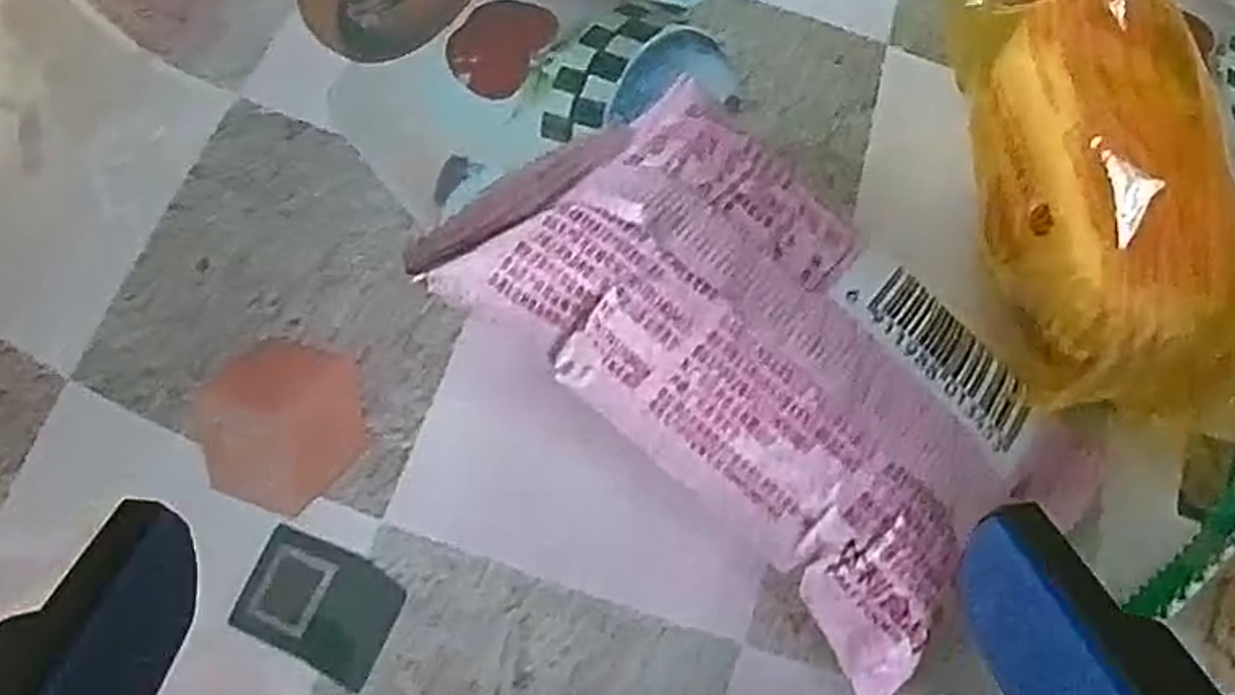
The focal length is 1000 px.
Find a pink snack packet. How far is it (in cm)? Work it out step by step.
Pixel: (708, 303)
Edge pixels: (660, 463), (867, 251)
Apparent size = sqrt((867 - 660)^2 + (463 - 251)^2) = 296 px
Physical size: about 4.4 cm
Distance = focal length * physical size / apparent size = 1000 * 4.4 / 296 = 14.9 cm
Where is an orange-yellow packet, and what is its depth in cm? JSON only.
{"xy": [1112, 216], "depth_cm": 14.9}
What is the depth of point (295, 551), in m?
0.152
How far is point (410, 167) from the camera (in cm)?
18.8
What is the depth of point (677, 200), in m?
0.146
